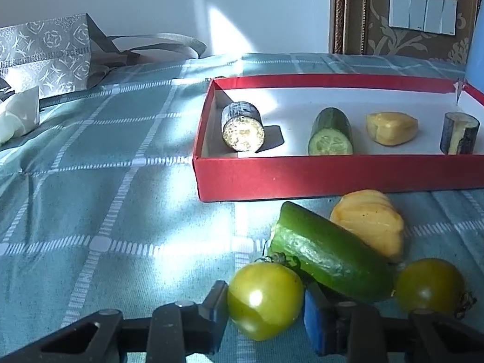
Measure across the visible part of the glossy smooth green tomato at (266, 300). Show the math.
Actual span ≈ 3.2 cm
Opposite edges: (242, 267), (286, 328)
Apparent span = √((286 - 242)² + (328 - 267)²) = 75 px
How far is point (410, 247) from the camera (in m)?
0.200
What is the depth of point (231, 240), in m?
0.208
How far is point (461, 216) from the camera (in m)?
0.223
